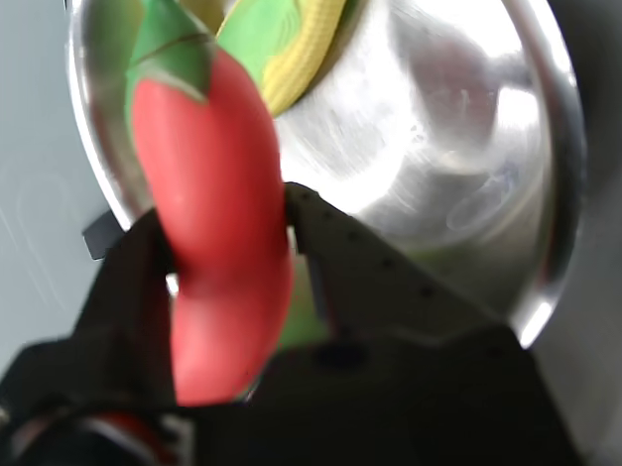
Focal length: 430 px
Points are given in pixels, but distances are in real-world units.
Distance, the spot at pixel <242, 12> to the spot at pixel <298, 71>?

~0.038 meters

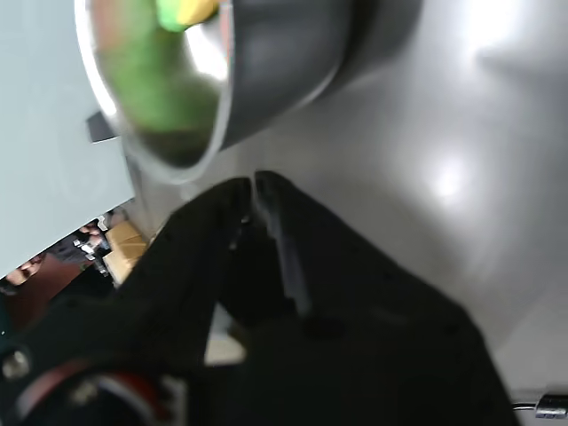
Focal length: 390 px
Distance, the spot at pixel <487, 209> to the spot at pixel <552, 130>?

~0.064 meters

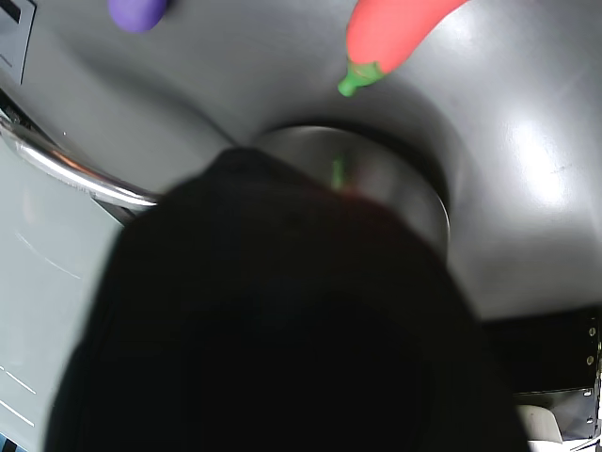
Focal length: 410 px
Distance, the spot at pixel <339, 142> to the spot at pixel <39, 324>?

~0.479 meters

